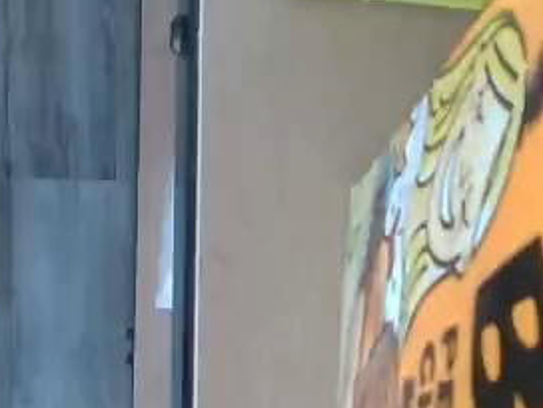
Operator: How distant is the surface at (x=412, y=215) from the surface at (x=272, y=205)? Tell me briefly.
Robot: Estimated: 7.5 cm.
Operator: How distant is the surface at (x=244, y=193) from the surface at (x=512, y=393)? Tell me briefly.
Robot: Estimated: 14.1 cm.
Operator: How distant is the surface at (x=140, y=309) from the surface at (x=170, y=157)? Tell me briefly.
Robot: Estimated: 11.6 cm.
Operator: Looking at this photo, what's the depth of the surface at (x=140, y=309)? Tell me briefly.
Robot: 89.9 cm from the camera.
Operator: Report the depth value at the surface at (x=530, y=277). Tell me briefly.
Robot: I'd say 13.1 cm.
Operator: Please report the distance between the lens and the surface at (x=170, y=157). Tell me briefly.
Robot: About 91.1 cm from the camera.
Operator: the depth at the surface at (x=512, y=393)? Tell me briefly.
Robot: Maybe 13.2 cm.
